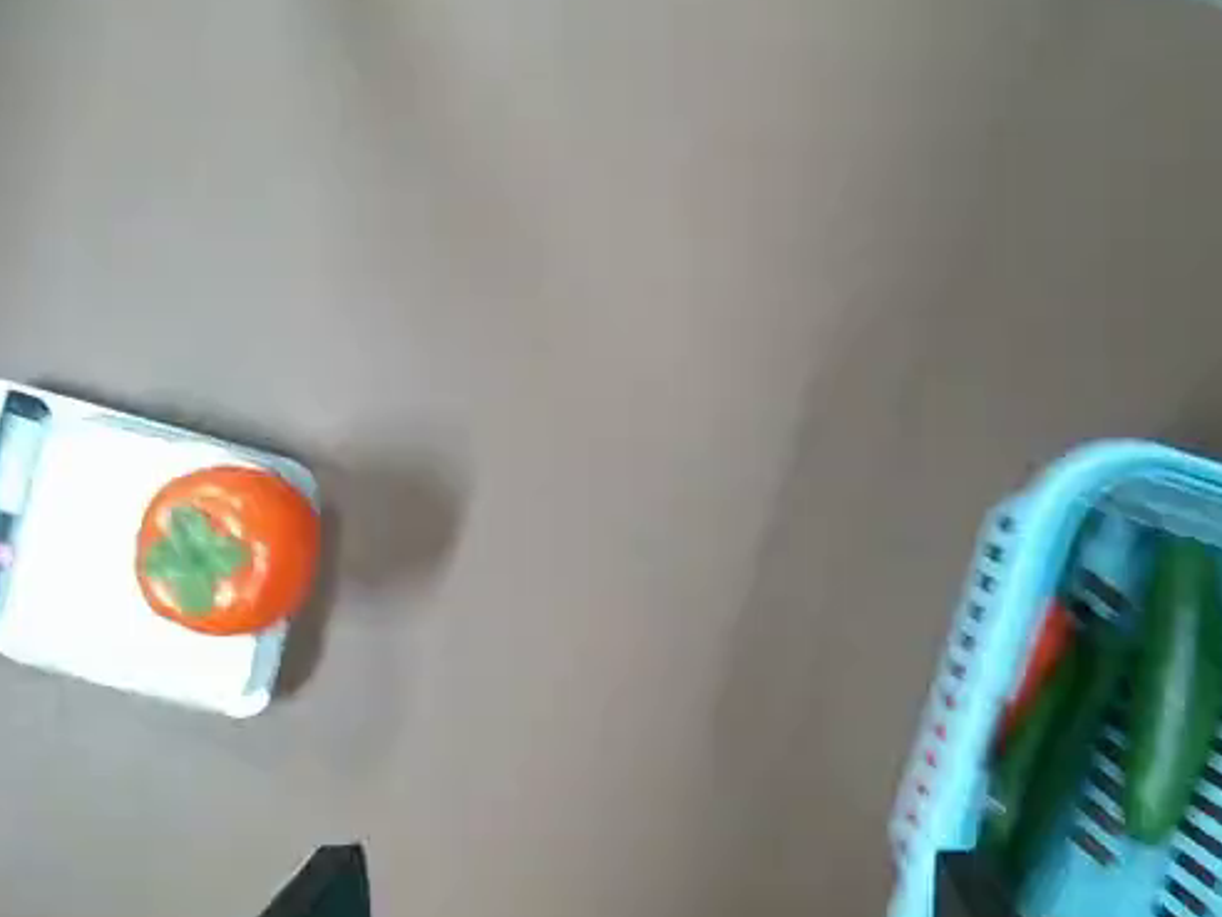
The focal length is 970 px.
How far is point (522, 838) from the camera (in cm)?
56.4
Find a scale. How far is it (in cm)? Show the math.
Location: (60, 572)
Edges: (82, 677), (153, 421)
Span in the image = √((153 - 82)² + (677 - 421)²) = 266 px
True span ≈ 14.7 cm
Depth = focal length × true span / span in the image = 970 × 14.7 / 266 = 53.6 cm
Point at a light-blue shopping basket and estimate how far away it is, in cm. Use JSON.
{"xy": [1213, 480], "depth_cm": 40.4}
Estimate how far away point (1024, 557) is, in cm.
40.9
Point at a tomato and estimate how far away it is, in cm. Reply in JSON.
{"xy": [224, 552], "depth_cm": 45.3}
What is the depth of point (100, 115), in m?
0.541
